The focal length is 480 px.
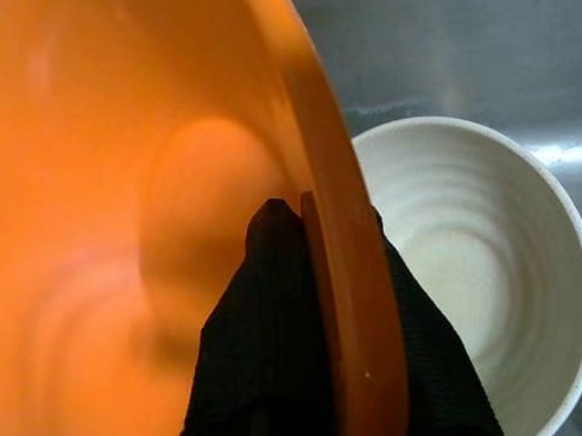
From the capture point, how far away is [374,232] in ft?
0.198

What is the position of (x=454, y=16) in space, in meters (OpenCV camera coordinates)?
(0.094, -0.116, 0.267)

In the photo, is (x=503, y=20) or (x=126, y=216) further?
(x=503, y=20)

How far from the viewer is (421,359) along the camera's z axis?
0.196 ft

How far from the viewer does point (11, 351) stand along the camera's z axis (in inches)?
6.66

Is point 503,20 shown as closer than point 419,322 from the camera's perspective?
No

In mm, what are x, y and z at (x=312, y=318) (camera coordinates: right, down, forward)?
(3, 13, 65)

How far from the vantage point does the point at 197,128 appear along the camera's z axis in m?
0.127

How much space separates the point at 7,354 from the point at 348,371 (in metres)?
0.157

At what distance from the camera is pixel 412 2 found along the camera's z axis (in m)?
0.263

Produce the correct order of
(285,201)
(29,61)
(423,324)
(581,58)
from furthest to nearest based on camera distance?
(581,58), (29,61), (285,201), (423,324)

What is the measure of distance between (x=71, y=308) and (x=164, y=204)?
0.190 feet

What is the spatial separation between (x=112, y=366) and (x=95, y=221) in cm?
5.0

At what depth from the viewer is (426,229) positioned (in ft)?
0.753

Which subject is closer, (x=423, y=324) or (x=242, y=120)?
(x=423, y=324)

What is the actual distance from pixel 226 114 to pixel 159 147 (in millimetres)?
37

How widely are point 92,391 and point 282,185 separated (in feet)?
0.361

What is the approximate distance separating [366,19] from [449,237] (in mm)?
137

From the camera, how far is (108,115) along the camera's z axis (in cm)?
14.5

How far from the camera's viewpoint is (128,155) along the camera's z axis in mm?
150

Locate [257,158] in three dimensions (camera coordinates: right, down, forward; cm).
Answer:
(-0.8, -1.4, 11.0)

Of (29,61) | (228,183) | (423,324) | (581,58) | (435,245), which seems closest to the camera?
(423,324)

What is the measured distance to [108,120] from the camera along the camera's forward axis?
146 mm
